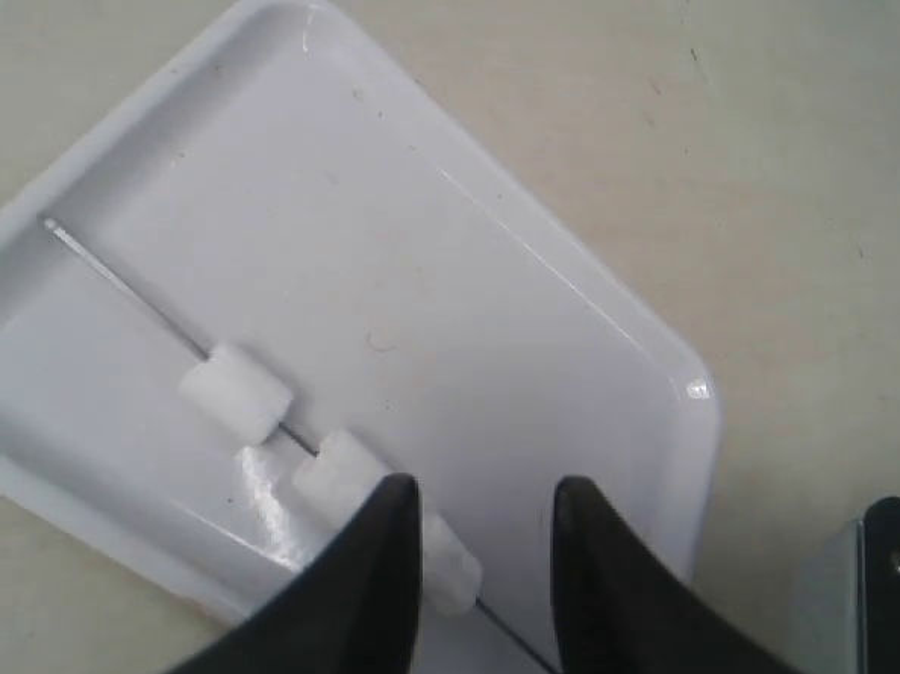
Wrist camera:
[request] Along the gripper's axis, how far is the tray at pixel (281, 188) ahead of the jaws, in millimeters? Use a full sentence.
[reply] Projected onto the approach axis, the distance from the fingertips to the tray at pixel (281, 188) comes to 145 millimeters.
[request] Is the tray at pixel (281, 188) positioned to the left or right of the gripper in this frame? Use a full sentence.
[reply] The lateral correction needed for the tray at pixel (281, 188) is to the left.
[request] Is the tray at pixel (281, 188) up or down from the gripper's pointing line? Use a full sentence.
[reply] For pointing at the tray at pixel (281, 188), the required vertical shift in the end effector's frame is up.
